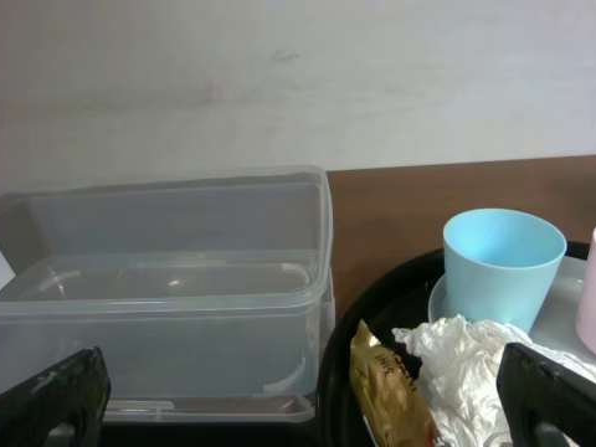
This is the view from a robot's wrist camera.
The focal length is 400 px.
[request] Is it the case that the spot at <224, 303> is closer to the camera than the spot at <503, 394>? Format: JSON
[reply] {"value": false}
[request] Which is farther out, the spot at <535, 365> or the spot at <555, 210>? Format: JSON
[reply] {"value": "spot at <555, 210>"}
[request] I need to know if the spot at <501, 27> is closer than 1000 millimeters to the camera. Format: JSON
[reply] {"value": true}
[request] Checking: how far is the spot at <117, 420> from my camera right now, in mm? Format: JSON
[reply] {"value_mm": 278}
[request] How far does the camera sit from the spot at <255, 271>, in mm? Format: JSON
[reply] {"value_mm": 408}
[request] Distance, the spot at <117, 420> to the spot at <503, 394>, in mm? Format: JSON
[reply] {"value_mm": 271}
